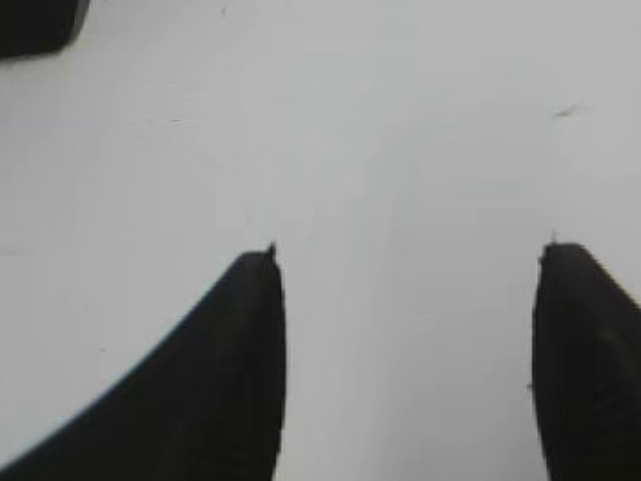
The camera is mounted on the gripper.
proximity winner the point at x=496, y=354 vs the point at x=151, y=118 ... the point at x=496, y=354
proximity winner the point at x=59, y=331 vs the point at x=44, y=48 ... the point at x=59, y=331
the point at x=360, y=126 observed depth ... 373mm
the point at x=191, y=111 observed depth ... 384mm
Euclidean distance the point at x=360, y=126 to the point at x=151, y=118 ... 88mm
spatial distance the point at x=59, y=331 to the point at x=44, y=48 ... 131mm
